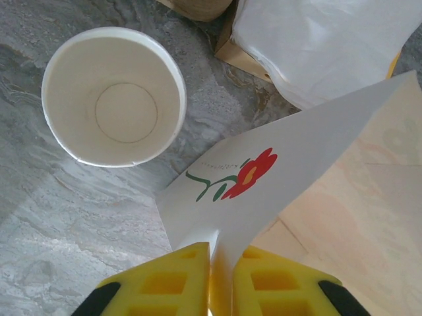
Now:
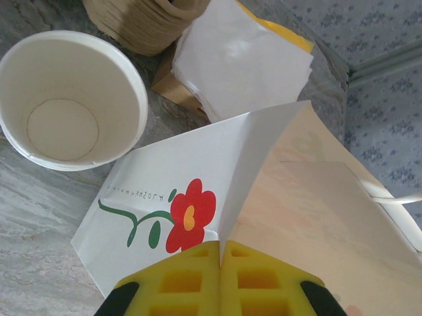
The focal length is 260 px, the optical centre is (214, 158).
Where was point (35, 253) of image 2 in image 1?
[117, 217]
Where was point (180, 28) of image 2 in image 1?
out of view
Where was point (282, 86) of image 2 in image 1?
[380, 34]
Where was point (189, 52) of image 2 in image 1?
[253, 9]
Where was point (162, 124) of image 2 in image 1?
[227, 94]
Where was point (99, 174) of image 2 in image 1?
[165, 149]
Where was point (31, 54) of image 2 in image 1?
[73, 58]
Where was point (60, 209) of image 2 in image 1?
[134, 181]
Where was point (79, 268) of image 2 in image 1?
[152, 232]
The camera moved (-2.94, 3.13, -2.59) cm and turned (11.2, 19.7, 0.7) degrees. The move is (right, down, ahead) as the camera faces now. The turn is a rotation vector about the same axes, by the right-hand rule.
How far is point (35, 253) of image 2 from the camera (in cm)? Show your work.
In image 1: (117, 217)
Lens distortion: small
With the camera's turn undone = (117, 217) rotated by (-11.2, -19.7, -0.7) degrees = (-18, 298)
Parallax in x = -18 - 35 = -53 px
Pixels from centre = -18 - 214 = -232 px
Depth = (focal length × move right - pixels from centre × move ahead) / parallax = (260 × (-2.94) - (-232) × (-2.59)) / (-53) = (-764.4 - 600.88) / (-53) = -1365.28 / (-53) = 25.8 cm
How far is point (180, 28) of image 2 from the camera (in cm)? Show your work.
In image 1: out of view, so can't triangulate
Estimated depth ≈ 26.7 cm
